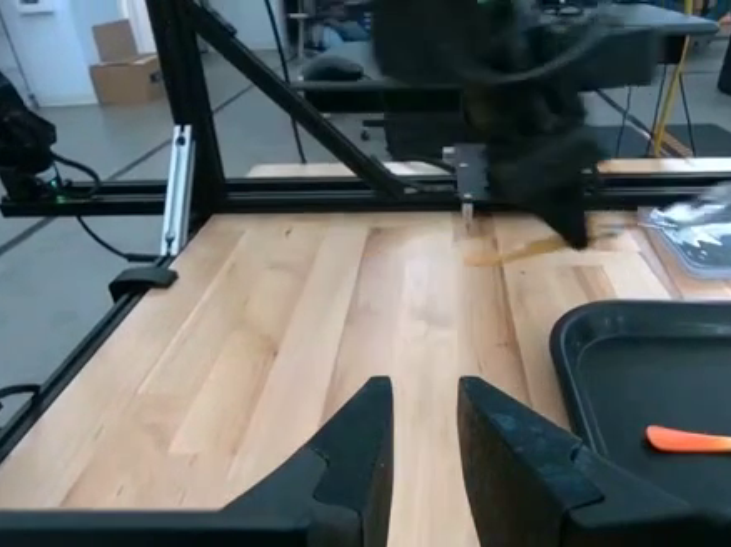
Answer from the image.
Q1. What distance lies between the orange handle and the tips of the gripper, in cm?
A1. roughly 27.1 centimetres

